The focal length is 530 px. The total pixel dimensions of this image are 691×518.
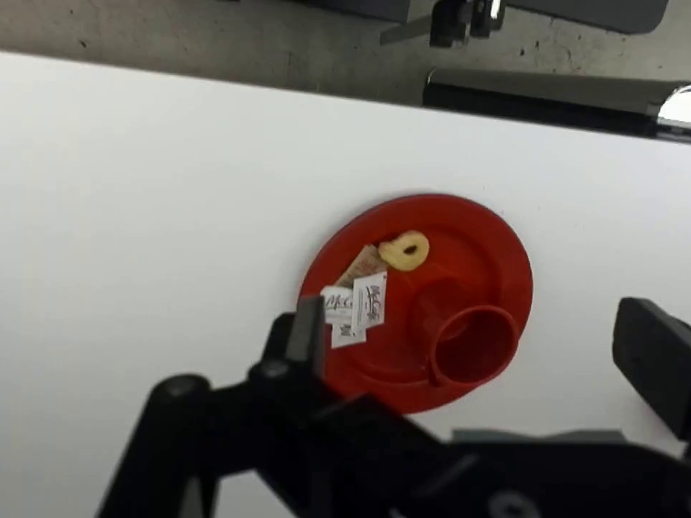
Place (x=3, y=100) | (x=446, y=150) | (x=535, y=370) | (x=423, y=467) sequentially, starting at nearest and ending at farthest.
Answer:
(x=423, y=467)
(x=3, y=100)
(x=446, y=150)
(x=535, y=370)

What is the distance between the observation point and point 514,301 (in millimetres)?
573

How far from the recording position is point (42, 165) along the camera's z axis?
45.6cm

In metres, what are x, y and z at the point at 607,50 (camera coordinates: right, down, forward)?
(0.768, -0.614, 1.520)

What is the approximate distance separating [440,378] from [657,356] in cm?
39.3

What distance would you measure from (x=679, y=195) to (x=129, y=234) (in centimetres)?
57.8

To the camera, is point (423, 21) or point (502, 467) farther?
point (423, 21)

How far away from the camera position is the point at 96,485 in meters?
0.574

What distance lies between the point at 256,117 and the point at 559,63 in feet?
4.357

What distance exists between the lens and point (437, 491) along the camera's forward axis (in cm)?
7.4

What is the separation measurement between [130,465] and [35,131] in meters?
0.441

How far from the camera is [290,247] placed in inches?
20.42

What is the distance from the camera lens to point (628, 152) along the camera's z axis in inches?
21.59

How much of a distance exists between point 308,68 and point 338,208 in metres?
0.990

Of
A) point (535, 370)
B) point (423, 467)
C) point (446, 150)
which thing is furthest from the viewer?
point (535, 370)

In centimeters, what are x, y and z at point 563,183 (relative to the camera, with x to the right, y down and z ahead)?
(22.9, -8.0, 54.7)

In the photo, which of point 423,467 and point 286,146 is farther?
point 286,146

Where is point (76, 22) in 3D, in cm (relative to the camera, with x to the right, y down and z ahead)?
(-62.9, -55.6, 127.0)

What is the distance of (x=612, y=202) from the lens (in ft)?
1.850

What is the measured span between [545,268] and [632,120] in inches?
14.38

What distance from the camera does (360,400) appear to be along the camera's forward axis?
0.099 meters

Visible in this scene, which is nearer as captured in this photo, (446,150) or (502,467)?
(502,467)

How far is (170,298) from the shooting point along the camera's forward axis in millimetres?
515
